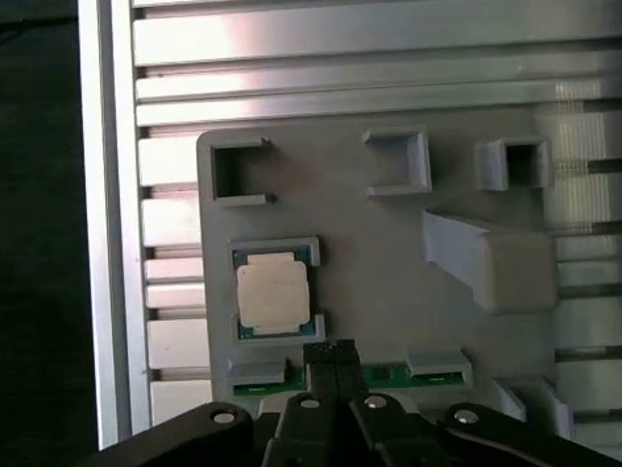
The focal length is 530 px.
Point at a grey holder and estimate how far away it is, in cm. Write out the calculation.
Location: (508, 268)
Endpoints: (481, 305), (495, 228)
Apparent size = sqrt((495 - 481)**2 + (305 - 228)**2) = 78 px
Physical size ~ 3.0 cm
Depth = focal length * physical size / apparent size = 530 * 3.0 / 78 = 20.4 cm
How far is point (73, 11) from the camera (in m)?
1.22
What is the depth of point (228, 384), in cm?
30.8
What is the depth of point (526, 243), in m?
0.19
